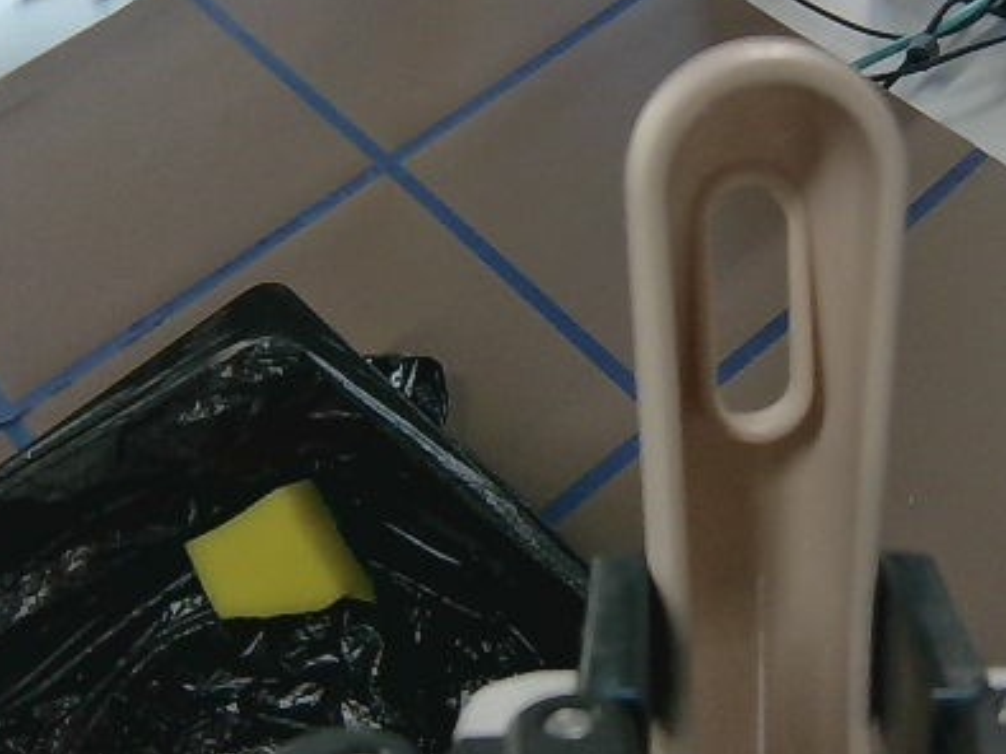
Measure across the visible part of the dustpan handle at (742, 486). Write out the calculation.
Real size ≈ 2.9 cm
Edges: (645, 486), (879, 486)
Apparent size = 879 - 645 = 234 px
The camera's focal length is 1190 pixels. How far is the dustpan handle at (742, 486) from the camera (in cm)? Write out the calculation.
Depth = focal length · real size / apparent size = 1190 · 2.9 / 234 = 14.7 cm
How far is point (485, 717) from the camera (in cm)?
11.2
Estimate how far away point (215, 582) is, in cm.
49.6
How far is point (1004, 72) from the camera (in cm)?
76.4
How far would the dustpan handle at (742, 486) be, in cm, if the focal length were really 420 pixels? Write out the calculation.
Depth = focal length · real size / apparent size = 420 · 2.9 / 234 = 5.2 cm
